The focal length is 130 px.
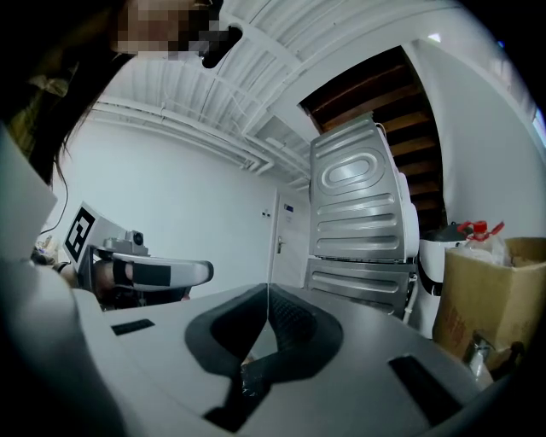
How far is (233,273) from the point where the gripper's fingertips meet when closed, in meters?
1.932

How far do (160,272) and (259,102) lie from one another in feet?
5.706

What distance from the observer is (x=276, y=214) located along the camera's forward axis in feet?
7.910

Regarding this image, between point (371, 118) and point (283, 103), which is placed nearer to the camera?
point (371, 118)

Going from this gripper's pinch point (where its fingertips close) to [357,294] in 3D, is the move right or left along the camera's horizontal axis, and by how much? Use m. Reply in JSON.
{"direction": "right", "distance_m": 0.373}

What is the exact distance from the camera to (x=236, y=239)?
75.13 inches

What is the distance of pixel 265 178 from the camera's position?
239.2 cm

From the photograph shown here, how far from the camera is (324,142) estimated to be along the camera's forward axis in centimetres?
74.8

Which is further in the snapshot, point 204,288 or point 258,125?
point 204,288

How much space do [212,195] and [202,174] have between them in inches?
13.53

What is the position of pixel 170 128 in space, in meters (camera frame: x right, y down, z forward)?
(-1.419, -1.278, 1.303)

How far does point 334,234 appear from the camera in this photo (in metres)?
0.600

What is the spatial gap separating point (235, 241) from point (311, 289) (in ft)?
4.847

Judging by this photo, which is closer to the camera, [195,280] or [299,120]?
[195,280]

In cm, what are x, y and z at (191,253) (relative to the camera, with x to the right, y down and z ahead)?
(-103.8, 43.7, 149.6)

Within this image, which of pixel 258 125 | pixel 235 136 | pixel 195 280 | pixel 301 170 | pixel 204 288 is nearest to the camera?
pixel 195 280

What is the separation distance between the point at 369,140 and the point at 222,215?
1.832 meters

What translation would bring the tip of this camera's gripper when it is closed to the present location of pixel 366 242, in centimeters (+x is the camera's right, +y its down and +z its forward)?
(41.2, 4.7, 36.7)

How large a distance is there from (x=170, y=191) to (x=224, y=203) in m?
0.776

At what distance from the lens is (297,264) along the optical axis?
2.569 meters

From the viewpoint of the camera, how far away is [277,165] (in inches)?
93.41

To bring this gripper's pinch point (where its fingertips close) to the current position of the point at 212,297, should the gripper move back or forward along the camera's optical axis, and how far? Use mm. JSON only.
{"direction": "back", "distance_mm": 30}

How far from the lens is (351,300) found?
0.455m

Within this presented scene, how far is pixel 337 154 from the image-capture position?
2.176 feet

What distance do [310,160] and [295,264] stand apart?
7.130ft

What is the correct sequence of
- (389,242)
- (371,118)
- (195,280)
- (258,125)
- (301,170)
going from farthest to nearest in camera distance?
(301,170) > (258,125) > (371,118) > (389,242) > (195,280)

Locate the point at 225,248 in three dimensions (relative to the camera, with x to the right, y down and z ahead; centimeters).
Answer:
(-66.2, 42.5, 178.5)
